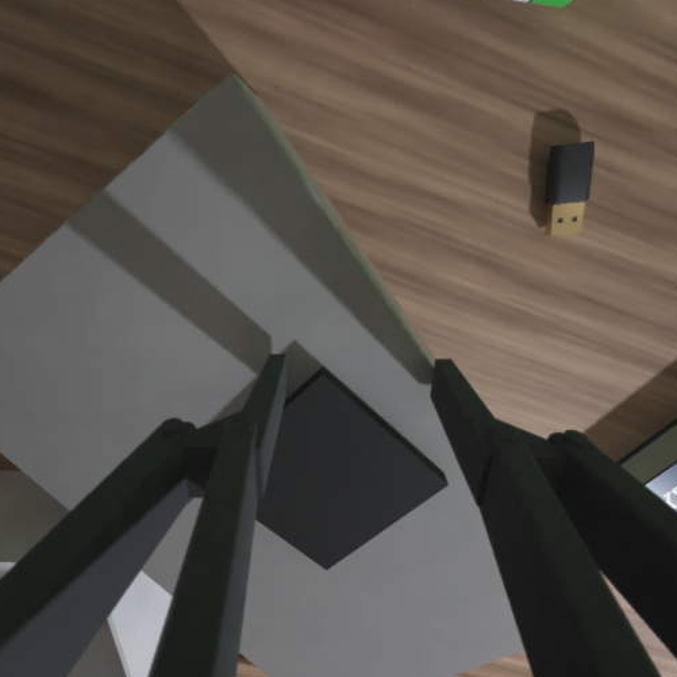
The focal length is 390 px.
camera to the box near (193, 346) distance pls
12.9 centimetres

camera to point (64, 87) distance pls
13.8 centimetres

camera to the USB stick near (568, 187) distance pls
14.4 centimetres

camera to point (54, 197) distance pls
15.3 centimetres

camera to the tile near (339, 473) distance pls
14.1 centimetres

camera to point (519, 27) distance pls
13.1 centimetres

